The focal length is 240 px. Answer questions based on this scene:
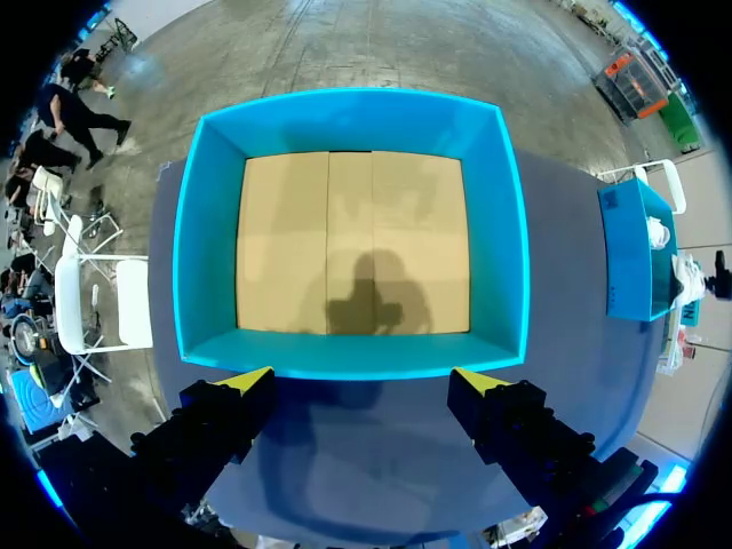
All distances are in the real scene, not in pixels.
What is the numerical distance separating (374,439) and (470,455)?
203 mm

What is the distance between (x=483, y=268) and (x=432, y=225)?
9.6 centimetres

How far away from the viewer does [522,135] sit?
1134 mm

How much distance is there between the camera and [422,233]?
1.111 ft

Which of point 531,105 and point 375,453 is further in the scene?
point 531,105

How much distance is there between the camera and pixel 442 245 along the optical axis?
339 mm

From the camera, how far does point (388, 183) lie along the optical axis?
337mm

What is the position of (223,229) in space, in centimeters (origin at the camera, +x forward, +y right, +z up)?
(29.7, -19.9, 7.2)

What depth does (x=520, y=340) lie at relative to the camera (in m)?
0.204

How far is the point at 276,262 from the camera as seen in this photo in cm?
33.7

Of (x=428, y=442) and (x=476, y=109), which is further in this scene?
(x=428, y=442)

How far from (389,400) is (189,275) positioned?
330 mm

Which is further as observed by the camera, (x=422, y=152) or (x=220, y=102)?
(x=220, y=102)

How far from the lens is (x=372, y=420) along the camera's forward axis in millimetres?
343

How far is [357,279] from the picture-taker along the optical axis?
338mm

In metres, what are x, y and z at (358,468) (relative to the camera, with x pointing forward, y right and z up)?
(0.344, -0.010, -0.343)

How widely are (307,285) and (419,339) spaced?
173mm

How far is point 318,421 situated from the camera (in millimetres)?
343

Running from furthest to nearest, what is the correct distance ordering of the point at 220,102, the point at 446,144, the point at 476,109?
the point at 220,102, the point at 446,144, the point at 476,109

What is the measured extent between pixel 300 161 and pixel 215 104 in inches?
62.46

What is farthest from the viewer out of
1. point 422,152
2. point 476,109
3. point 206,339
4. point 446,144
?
point 422,152

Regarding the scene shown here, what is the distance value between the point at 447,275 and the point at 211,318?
0.335 meters

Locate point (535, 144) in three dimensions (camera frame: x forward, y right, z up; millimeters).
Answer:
(1135, 1165, 919)
